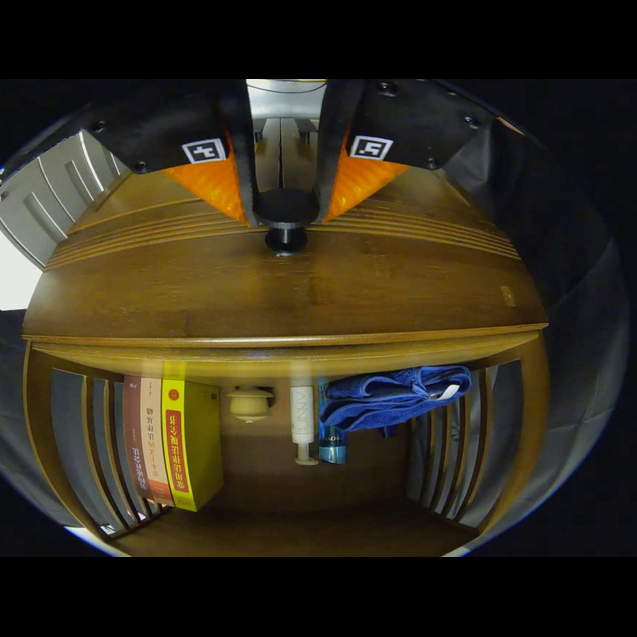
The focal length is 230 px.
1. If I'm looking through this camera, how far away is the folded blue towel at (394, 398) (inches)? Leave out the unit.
9.5
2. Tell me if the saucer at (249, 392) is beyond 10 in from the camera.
yes
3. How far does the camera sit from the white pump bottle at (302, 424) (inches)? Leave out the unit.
17.4
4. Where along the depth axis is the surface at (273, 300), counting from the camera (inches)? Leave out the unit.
5.6
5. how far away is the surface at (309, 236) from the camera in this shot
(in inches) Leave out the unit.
6.4
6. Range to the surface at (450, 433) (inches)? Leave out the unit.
13.3
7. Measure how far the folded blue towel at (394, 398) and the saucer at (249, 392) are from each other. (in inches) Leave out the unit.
10.9
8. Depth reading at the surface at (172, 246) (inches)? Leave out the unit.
5.8
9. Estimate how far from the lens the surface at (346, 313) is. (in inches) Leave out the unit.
5.7
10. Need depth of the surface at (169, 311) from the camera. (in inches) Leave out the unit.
5.1
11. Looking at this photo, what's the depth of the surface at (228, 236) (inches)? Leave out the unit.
6.1
